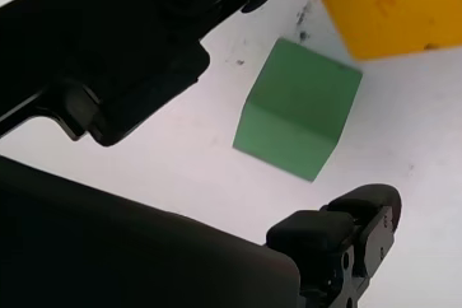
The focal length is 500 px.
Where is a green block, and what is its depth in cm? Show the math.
Location: (301, 97)
Edge pixels: (273, 165), (320, 56)
Apparent size = √((320 − 273)² + (165 − 56)²) = 119 px
True size ≈ 6.2 cm
Depth = focal length × true size / apparent size = 500 × 6.2 / 119 = 26.1 cm
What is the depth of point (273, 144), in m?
0.258
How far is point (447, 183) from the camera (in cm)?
31.0
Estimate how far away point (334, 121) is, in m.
0.243
